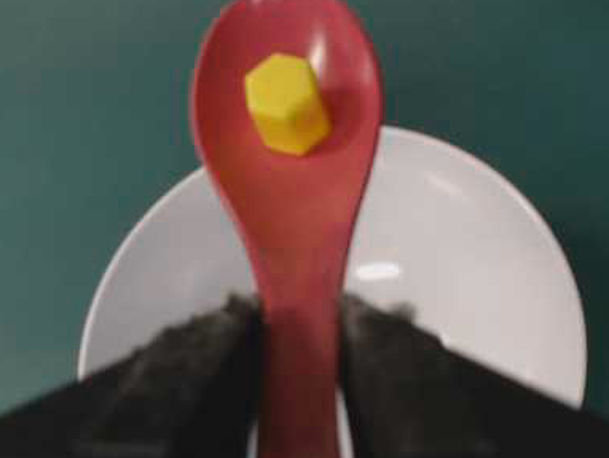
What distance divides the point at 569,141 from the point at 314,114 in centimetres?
23.2

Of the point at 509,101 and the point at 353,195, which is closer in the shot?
the point at 353,195

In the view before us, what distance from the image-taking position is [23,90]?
45.7cm

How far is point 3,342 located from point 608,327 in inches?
8.94

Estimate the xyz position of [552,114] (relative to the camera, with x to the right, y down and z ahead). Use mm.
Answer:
(94, -44, 397)

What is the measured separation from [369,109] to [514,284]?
0.161 meters

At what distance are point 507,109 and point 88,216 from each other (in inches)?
6.76

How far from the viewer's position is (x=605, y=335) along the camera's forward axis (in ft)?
1.163

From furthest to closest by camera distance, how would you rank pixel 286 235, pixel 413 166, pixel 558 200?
1. pixel 558 200
2. pixel 413 166
3. pixel 286 235

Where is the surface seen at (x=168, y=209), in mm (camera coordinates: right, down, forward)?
(-44, -6, 339)

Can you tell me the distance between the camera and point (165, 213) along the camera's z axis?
339 millimetres

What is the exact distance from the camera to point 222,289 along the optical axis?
1.189ft

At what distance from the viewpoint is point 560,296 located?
0.991 feet

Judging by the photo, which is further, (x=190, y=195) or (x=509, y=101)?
(x=509, y=101)

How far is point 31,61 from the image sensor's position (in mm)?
464

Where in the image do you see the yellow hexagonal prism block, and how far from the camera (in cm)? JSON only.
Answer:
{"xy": [287, 104], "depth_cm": 17.8}

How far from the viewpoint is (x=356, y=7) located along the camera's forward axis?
43.9cm

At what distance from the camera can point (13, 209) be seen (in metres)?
0.430
